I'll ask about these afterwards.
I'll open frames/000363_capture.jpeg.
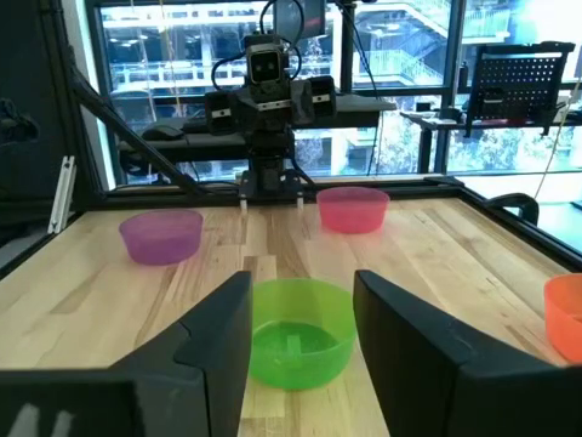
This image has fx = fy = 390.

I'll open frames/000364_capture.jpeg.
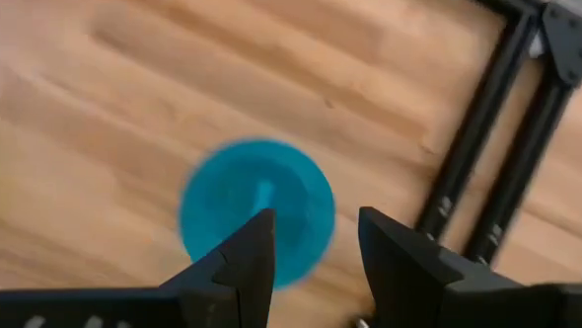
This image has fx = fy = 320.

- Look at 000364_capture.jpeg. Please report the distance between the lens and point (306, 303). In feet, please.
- 1.0 ft
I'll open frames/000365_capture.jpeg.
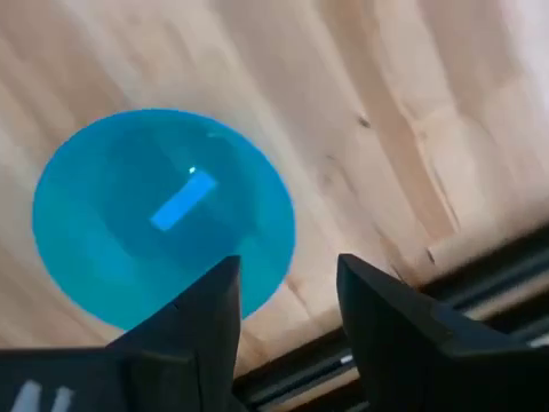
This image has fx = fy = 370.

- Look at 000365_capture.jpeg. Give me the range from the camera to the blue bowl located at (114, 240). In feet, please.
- 0.7 ft
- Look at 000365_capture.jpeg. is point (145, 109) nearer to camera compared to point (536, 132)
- yes
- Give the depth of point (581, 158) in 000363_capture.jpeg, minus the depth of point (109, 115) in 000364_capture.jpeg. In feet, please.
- 11.2 ft
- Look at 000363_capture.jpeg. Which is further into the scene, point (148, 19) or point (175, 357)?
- point (148, 19)
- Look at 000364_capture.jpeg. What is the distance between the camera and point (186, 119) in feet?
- 0.9 ft
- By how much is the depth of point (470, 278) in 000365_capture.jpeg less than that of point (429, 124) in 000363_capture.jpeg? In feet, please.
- 7.5 ft
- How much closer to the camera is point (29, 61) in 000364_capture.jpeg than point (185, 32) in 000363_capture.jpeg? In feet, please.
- 10.3 ft
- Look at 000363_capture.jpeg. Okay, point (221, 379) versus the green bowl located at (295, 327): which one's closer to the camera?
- point (221, 379)
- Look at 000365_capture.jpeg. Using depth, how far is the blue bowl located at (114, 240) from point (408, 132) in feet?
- 0.6 ft
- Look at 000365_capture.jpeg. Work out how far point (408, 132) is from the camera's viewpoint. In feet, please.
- 0.7 ft
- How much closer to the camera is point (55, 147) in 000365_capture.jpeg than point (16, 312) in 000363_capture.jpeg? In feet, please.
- 0.8 ft
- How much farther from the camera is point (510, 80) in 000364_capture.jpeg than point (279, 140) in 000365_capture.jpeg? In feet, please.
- 0.3 ft
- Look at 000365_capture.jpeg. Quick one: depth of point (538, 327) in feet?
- 0.8 ft
